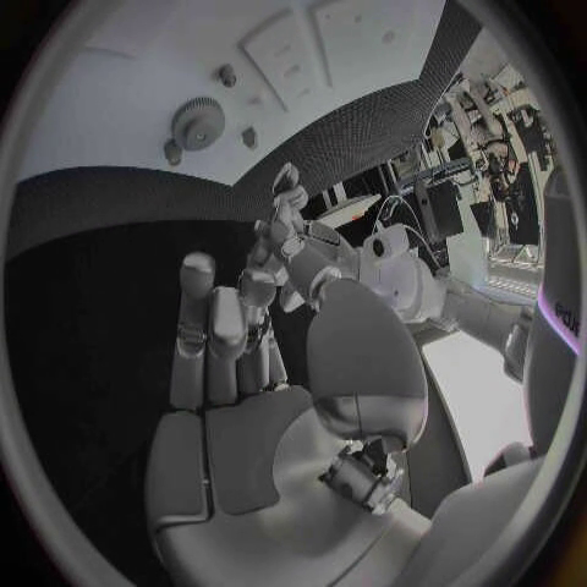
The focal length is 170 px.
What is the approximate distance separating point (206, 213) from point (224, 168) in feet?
0.489

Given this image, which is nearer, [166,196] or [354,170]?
[166,196]

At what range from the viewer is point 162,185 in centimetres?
18.4

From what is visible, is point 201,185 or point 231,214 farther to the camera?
point 231,214

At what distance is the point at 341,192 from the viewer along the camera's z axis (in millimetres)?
1176

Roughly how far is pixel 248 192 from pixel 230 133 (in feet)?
0.649

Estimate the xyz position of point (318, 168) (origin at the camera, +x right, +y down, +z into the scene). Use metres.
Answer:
(0.080, -0.273, 0.393)

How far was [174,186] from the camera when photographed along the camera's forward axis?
0.671 feet

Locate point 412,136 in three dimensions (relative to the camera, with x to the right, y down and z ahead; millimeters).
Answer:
(356, -363, 309)

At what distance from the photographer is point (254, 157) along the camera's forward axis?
247 millimetres

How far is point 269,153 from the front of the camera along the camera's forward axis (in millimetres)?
259

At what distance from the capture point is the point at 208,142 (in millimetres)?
146

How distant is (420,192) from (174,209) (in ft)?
4.275

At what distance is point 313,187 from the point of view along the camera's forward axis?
0.521m

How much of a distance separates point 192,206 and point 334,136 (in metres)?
0.315

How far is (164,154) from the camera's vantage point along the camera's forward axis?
0.138 m

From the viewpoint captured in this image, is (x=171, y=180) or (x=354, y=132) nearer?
(x=171, y=180)
